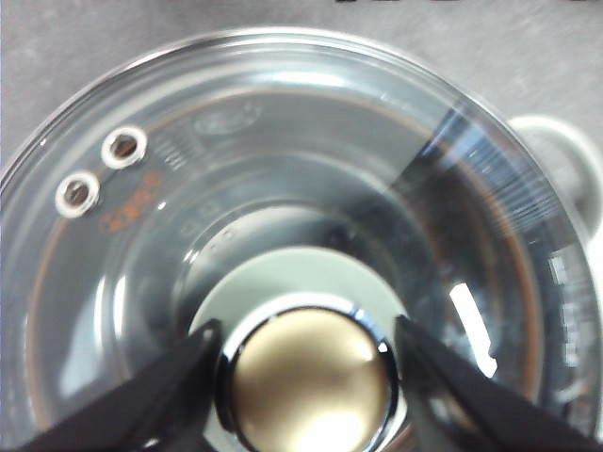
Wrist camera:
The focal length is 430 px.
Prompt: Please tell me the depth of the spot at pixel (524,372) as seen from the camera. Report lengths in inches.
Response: 7.3 inches.

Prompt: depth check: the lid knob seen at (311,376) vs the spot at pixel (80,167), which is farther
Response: The spot at pixel (80,167).

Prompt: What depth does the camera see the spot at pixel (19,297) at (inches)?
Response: 6.4 inches.

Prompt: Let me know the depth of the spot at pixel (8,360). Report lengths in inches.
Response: 6.3 inches.

